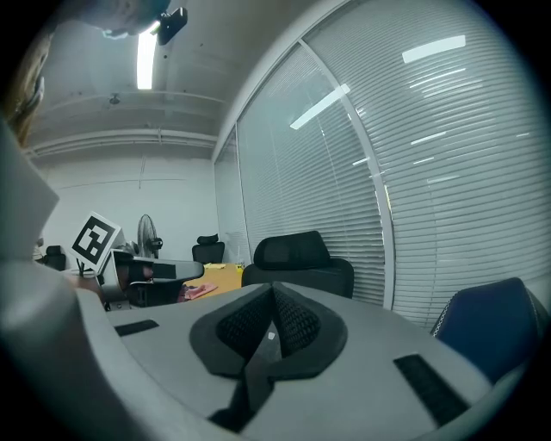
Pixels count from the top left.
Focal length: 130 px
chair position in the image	(292, 251)
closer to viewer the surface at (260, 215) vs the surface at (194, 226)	surface at (260, 215)
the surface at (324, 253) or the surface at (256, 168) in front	surface at (324, 253)
